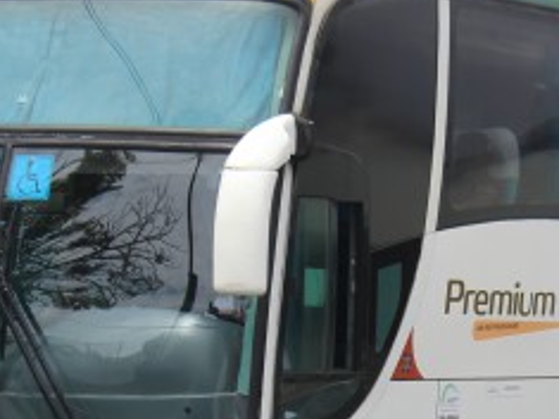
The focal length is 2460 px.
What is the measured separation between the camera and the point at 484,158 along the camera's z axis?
11696 mm

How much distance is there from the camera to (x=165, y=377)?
9.92 meters

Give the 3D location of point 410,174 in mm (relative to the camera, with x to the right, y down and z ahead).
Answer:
(591, -156, 11103)

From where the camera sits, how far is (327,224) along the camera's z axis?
1051 cm

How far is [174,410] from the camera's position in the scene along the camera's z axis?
9.90 m

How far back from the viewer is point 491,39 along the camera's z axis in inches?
467

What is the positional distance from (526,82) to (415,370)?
181cm

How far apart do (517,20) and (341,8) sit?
65.9 inches

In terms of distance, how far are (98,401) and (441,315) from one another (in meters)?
2.01

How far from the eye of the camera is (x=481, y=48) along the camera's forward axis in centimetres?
1177

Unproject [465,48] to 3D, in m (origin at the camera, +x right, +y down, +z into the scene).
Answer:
(0.88, -0.76, 11.63)

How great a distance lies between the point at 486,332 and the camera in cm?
1166

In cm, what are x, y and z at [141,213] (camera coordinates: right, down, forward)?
(-56, 2, 1013)

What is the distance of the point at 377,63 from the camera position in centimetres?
1097

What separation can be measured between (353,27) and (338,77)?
0.28 meters

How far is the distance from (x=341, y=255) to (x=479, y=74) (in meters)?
1.56

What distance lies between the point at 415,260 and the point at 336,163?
792mm

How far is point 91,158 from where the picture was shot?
1026 cm
